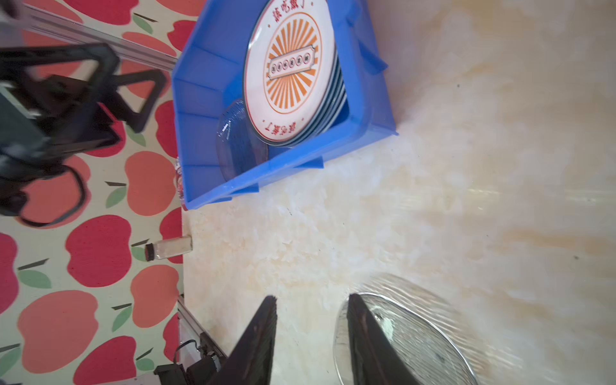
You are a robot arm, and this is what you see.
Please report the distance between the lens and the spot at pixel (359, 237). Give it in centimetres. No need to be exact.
roughly 26 cm

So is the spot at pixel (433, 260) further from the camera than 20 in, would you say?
no

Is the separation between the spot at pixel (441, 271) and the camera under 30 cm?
yes

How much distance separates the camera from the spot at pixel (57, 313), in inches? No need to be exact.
roughly 22 in

